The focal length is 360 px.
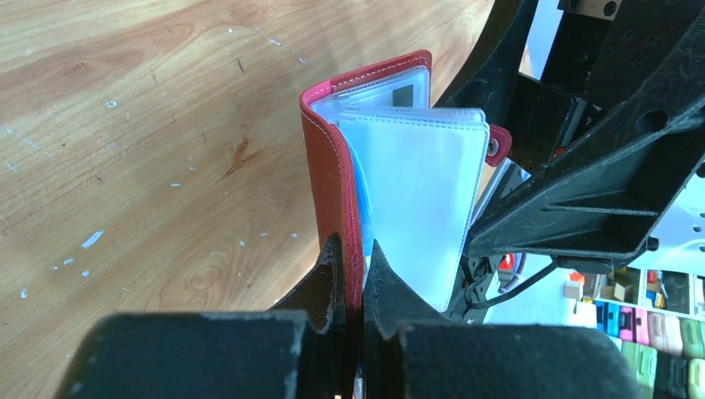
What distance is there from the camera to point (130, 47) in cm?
14.7

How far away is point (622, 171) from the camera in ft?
0.478

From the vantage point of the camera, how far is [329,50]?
23.2 cm

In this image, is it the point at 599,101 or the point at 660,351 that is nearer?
the point at 599,101

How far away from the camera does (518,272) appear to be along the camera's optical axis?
0.516 meters

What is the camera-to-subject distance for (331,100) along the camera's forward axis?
13.7 centimetres

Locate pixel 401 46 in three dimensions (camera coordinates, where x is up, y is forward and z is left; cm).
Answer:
(12.8, 29.1, -3.4)

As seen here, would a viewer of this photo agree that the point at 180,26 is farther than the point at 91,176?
Yes

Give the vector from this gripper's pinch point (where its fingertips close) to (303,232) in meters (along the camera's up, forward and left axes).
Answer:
(-0.001, 0.071, 0.033)

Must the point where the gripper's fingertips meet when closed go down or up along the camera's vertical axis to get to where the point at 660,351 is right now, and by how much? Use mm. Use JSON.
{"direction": "down", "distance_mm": 1378}

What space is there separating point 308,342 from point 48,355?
0.496 feet

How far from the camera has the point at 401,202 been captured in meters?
0.147

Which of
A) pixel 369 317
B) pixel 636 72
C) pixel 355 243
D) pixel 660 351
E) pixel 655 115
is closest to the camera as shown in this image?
pixel 369 317

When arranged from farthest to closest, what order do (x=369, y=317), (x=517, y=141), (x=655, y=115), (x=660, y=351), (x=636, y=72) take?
(x=660, y=351) > (x=517, y=141) > (x=636, y=72) > (x=655, y=115) > (x=369, y=317)

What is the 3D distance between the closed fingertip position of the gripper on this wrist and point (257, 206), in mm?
72

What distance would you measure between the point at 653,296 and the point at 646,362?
0.683 m

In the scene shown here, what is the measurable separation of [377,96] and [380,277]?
84 millimetres

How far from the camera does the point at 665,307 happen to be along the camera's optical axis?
3.485 metres

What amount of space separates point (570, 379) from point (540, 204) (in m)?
0.124

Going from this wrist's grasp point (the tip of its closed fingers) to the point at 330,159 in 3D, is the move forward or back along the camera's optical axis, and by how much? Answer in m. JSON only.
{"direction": "back", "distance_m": 0.032}

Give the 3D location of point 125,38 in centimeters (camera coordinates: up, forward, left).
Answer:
(6.7, 14.5, 9.6)

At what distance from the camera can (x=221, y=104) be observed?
6.99 inches

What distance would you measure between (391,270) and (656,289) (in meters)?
4.709

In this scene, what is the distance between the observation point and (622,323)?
3.609 meters

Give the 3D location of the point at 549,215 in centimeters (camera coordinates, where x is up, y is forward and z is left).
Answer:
(-0.5, 14.8, -7.9)

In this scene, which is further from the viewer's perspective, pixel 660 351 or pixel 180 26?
pixel 660 351

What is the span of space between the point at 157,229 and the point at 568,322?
0.904 meters
